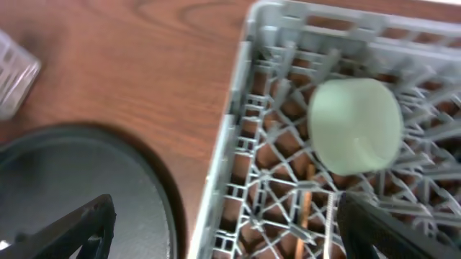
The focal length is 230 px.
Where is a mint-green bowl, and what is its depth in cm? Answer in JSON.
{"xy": [354, 126], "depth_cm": 22.9}
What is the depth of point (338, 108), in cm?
24.2
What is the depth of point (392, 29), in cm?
30.3
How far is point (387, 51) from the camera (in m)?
0.32
